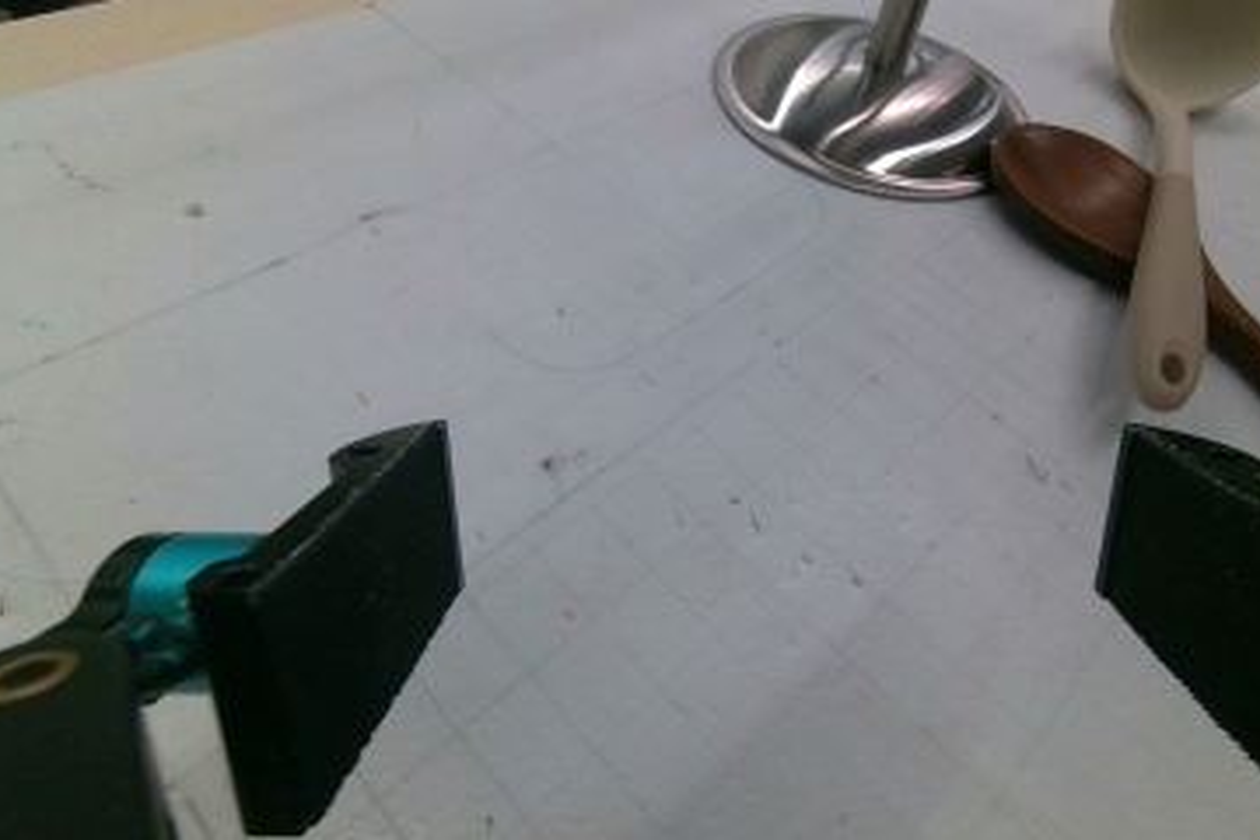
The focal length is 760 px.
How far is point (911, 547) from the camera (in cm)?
21.1
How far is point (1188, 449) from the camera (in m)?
0.082
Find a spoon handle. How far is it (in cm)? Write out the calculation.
Position in the image: (1163, 323)
Opposite edges: (1132, 290), (1202, 290)
Size in pixels = 1202 − 1132 = 70 px
Real size ≈ 2.2 cm
Distance = focal length × real size / size in pixels = 760 × 2.2 / 70 = 23.9 cm
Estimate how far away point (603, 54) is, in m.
0.341
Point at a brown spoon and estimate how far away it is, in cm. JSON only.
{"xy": [1072, 183], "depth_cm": 30.7}
